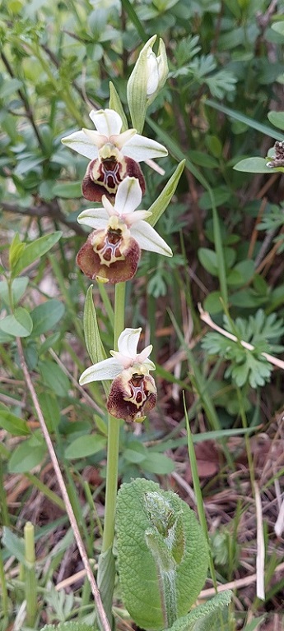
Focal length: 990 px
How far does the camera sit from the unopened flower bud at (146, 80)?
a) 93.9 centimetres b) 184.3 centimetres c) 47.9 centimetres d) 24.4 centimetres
d)

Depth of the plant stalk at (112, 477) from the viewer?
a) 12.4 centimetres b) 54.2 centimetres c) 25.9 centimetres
c)

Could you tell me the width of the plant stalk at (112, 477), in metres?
0.003 metres.

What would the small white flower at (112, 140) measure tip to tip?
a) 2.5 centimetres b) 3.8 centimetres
a)

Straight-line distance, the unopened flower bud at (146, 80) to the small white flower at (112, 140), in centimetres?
1.8 centimetres.

